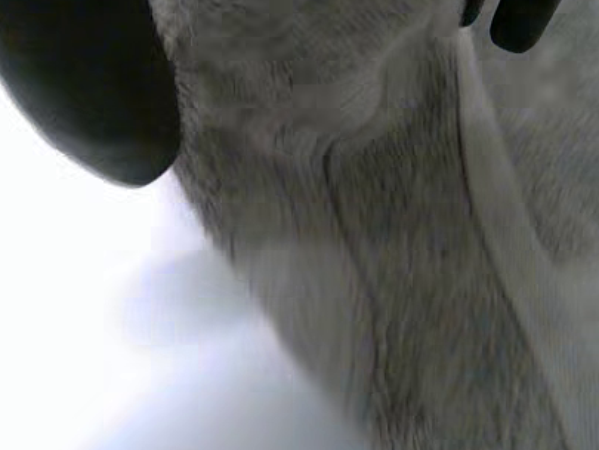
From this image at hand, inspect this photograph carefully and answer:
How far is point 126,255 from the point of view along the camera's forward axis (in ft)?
0.682

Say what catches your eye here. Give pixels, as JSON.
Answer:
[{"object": "cloth", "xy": [323, 119]}]

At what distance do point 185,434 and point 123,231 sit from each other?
0.239 feet

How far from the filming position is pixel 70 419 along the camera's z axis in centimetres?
18.8

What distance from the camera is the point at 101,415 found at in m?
0.189

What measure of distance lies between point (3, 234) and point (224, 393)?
9.8 cm

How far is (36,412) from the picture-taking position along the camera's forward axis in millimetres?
188

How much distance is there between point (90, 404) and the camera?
0.190 meters

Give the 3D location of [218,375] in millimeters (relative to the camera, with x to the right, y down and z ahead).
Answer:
(-27, 49, 195)

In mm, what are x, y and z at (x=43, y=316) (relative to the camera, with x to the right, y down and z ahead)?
(-87, 31, 199)

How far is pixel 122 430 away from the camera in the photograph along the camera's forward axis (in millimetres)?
188

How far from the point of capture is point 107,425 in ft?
0.616

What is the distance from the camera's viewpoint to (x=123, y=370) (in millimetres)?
194
